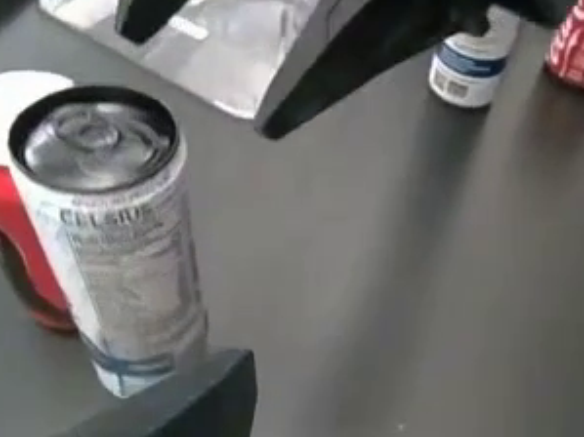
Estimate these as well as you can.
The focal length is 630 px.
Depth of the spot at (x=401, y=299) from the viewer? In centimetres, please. 38.2 cm or so.
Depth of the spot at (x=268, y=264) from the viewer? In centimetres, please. 40.0 cm or so.
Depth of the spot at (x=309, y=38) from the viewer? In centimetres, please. 19.3 cm or so.
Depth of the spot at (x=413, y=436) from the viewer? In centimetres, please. 32.4 cm or so.
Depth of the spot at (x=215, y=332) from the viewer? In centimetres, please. 36.7 cm or so.
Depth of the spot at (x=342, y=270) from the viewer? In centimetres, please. 39.7 cm or so.
